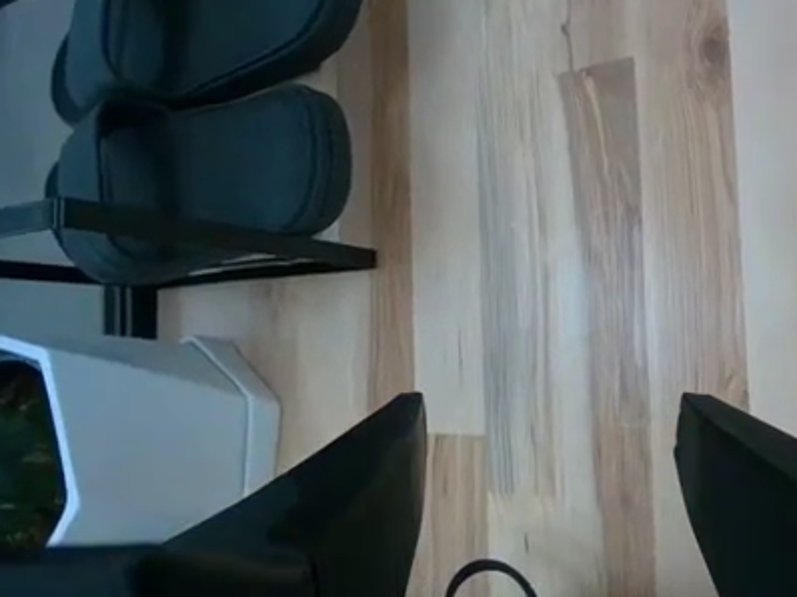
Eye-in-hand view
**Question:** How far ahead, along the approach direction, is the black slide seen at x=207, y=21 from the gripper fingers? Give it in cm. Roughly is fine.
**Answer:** 29cm.

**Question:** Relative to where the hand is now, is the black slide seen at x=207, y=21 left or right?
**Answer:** Left.

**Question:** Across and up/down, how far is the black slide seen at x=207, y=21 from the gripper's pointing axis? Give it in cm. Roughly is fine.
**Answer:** Left 17cm, then up 8cm.

